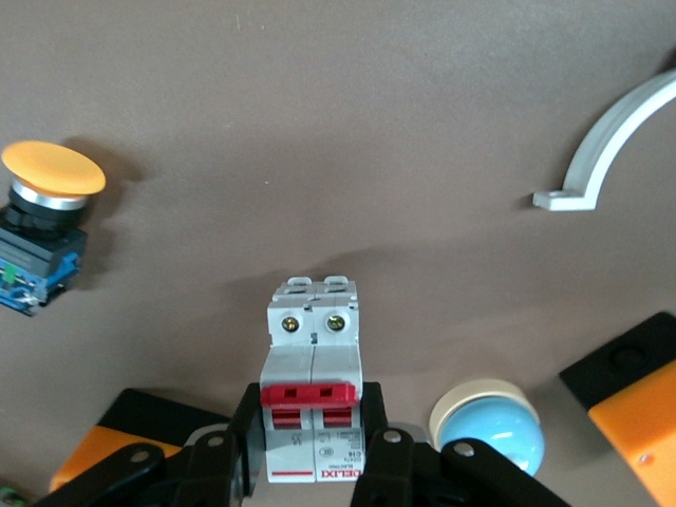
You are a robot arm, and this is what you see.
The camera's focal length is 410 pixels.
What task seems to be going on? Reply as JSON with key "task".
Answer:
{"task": "gripping or picking up a circuit breaker"}
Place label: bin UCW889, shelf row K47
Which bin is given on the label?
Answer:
UCW889
Compute the depth of the spot at pixel (606, 286) in camera coordinates.
Answer:
It's roughly 0.227 metres from the lens.
farther from camera: the spot at pixel (70, 117) or the spot at pixel (59, 414)?
Answer:
I think the spot at pixel (59, 414).
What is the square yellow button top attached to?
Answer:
It's round, not square; it's on a black and blue switch body
dist the spot at pixel (226, 312) to the breaker seen at (313, 371)?
Answer:
Roughly 0.103 metres in a straight line.
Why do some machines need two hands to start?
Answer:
It keeps both of the operator's hands away from the dangerous moving parts.
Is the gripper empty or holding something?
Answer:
Holding something
Where along the depth axis is the breaker seen at (313, 371), counting from the camera?
Answer:
About 0.144 metres.
